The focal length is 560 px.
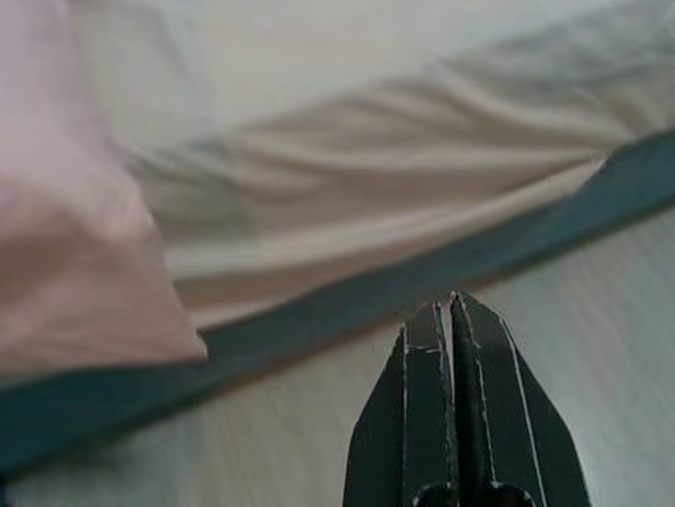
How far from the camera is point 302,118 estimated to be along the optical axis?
0.39 metres

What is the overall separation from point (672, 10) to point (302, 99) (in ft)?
1.03

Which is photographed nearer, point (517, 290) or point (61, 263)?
point (61, 263)

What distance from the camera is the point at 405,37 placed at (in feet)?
1.36

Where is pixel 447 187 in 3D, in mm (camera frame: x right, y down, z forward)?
(94, -56, 468)

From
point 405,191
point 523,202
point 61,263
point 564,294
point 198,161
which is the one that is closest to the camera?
point 61,263

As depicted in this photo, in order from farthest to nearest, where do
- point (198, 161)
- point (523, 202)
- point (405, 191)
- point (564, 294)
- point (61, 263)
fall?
point (564, 294), point (523, 202), point (405, 191), point (198, 161), point (61, 263)

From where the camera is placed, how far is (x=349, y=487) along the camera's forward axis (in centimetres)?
7.3

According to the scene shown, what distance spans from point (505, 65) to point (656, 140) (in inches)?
10.71

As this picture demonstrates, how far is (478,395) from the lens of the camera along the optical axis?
0.08 meters

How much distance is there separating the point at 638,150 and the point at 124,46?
50.6 centimetres

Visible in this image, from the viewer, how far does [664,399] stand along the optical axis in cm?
71.4

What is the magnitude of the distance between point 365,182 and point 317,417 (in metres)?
0.43

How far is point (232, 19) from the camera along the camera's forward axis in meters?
0.44

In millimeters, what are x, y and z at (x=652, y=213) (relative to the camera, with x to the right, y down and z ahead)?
(504, -64, 860)

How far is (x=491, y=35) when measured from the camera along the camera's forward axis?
1.349 feet

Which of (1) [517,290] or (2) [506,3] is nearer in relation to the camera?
(2) [506,3]

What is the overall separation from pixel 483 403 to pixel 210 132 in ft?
1.09

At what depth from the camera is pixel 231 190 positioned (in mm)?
392

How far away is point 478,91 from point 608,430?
1.691 ft

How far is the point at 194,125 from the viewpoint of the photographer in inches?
14.94

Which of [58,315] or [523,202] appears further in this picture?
[523,202]

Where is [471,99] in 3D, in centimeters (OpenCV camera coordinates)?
(10.1, -11.5, 41.3)
